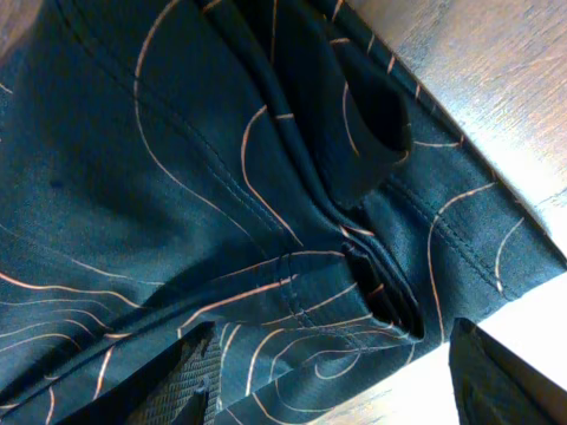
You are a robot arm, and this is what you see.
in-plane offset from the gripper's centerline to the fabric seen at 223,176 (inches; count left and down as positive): [1.1, -1.5]
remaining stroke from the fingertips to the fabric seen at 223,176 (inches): 0.8
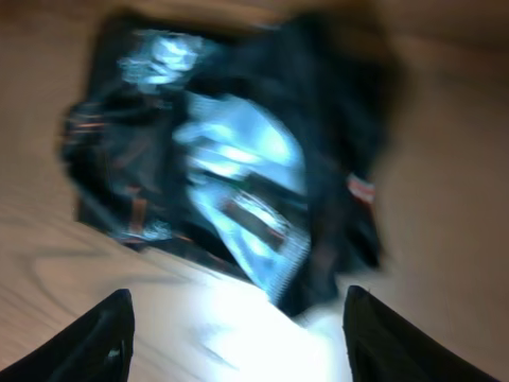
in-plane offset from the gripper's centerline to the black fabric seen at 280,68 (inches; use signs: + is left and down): [-0.9, -2.1]
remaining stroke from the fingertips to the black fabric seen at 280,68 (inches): 5.0
